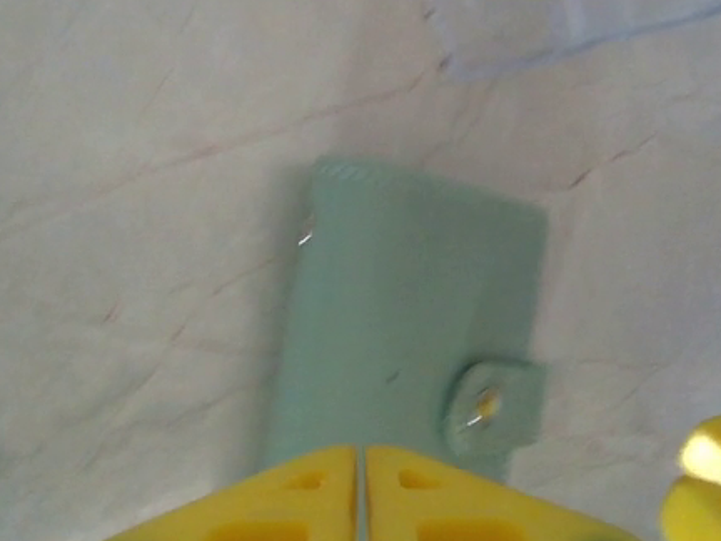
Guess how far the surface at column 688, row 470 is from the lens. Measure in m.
0.175
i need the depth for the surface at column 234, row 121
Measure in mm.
139
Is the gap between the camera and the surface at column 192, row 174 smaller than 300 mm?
yep
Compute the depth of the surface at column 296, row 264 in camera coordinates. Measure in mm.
152
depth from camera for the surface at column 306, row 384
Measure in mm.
139
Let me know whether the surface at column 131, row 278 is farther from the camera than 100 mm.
yep
